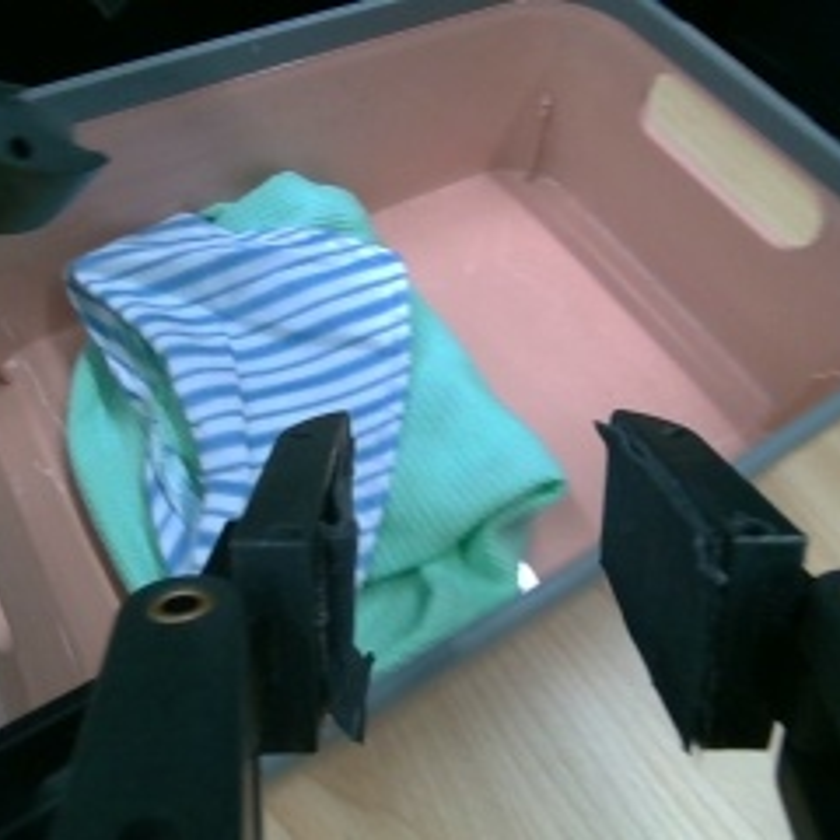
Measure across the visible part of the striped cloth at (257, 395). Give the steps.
Real size ≈ 8.8 cm
Edges: (123, 391), (403, 401)
Apparent size = √((403 - 123)² + (401 - 391)²) = 280 px
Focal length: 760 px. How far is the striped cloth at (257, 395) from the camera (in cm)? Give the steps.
Depth = focal length · real size / apparent size = 760 · 8.8 / 280 = 23.9 cm
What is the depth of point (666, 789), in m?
0.21
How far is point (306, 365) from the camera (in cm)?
24.7
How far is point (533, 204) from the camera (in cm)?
33.0
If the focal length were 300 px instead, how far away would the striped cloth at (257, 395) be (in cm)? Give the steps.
Depth = focal length · real size / apparent size = 300 · 8.8 / 280 = 9.4 cm
